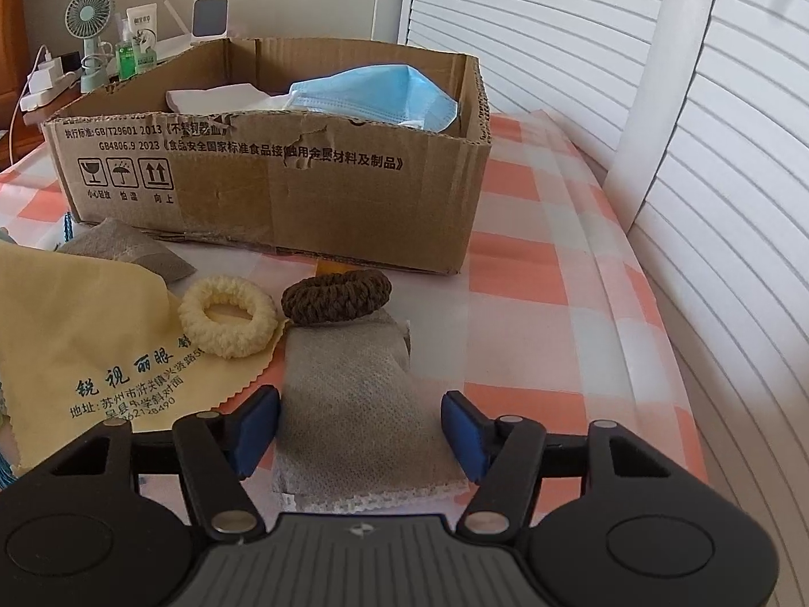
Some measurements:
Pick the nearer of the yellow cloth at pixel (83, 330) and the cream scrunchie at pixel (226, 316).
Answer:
Closer: the yellow cloth
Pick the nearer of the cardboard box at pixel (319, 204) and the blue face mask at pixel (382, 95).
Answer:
Closer: the cardboard box
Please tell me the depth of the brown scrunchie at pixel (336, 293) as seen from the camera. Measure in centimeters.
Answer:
Around 17.2 centimeters.
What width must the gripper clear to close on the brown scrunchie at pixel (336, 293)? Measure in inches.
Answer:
About 0.8 inches, judging by the image.
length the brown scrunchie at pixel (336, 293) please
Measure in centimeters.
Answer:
Around 4.7 centimeters long.
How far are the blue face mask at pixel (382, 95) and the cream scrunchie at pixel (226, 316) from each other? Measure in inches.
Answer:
Looks like 8.3 inches.
